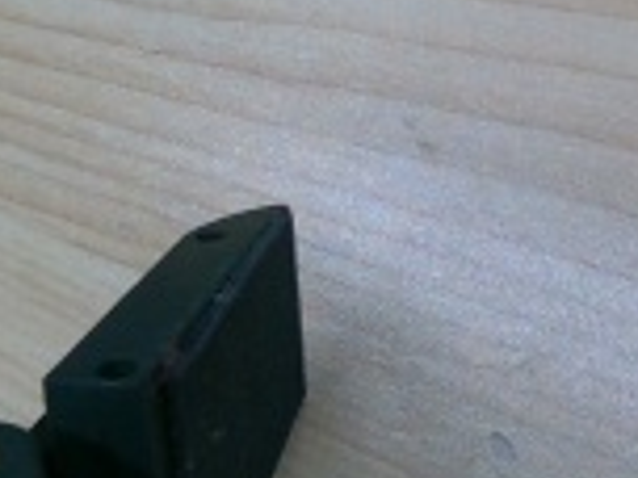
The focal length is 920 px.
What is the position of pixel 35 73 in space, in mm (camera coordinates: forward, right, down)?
(138, -38, -23)

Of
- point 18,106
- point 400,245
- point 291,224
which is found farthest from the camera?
point 18,106

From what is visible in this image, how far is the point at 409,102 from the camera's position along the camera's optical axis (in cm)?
12.4

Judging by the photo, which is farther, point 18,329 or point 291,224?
point 18,329

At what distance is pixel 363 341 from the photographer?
10.9 centimetres

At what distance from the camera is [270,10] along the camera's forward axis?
136mm

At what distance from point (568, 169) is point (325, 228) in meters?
0.032

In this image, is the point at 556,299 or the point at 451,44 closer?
the point at 556,299

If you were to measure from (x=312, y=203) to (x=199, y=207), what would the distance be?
1.4 cm

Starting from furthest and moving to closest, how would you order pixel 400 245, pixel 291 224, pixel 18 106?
pixel 18 106 > pixel 400 245 > pixel 291 224

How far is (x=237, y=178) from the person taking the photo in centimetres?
12.3

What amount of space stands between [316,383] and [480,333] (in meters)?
0.020

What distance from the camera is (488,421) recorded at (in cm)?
10.1

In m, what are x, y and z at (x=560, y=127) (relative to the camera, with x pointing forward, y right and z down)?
(0.117, 0.032, -0.015)

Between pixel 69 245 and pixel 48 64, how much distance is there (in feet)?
0.099

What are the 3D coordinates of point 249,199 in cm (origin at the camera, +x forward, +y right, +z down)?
(12.1, -0.8, -0.5)

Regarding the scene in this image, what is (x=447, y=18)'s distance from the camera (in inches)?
5.10

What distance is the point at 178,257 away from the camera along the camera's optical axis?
8.5cm

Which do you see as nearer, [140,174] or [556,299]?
[556,299]

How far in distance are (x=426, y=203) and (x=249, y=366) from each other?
0.042 metres

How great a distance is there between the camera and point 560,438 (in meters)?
0.098

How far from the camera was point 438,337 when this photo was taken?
107 mm
